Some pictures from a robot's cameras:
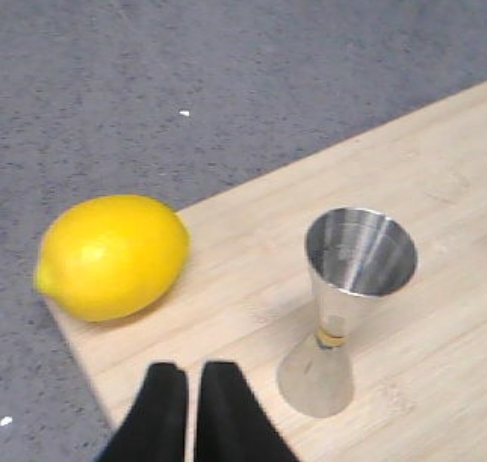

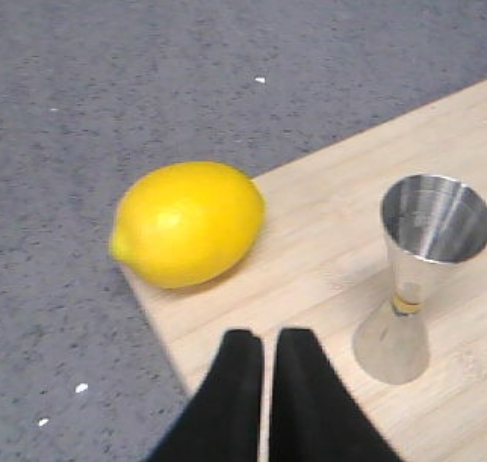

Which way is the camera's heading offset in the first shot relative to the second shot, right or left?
Right.

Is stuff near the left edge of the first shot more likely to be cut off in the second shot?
No.

